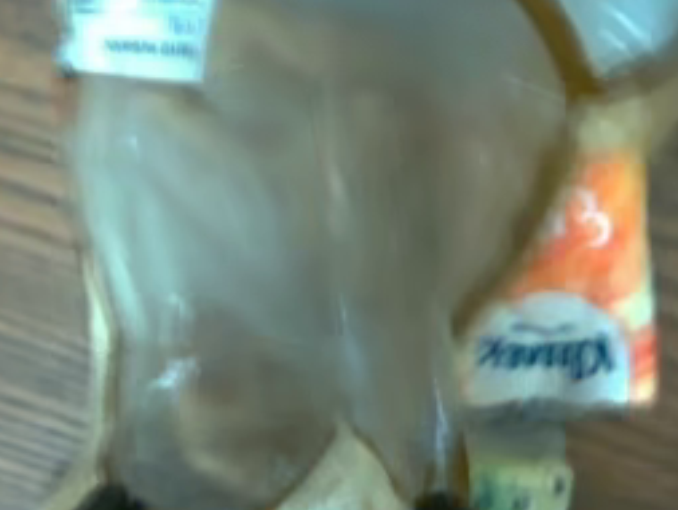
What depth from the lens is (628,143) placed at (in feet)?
0.56

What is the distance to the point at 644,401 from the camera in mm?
183

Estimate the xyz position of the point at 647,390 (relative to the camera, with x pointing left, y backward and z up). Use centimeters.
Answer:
(-6.3, -18.2, -2.8)

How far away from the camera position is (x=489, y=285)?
0.590 feet

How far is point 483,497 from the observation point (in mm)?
191

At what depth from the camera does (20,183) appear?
20.7 cm

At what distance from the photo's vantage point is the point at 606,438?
0.711 feet

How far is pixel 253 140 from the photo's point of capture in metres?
0.12

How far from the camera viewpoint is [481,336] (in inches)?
7.32

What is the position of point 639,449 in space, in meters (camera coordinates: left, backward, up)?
(-0.073, -0.217, -0.047)

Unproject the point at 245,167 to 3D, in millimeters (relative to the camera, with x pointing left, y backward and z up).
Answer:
(13, -124, 13)

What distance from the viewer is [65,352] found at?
0.712ft
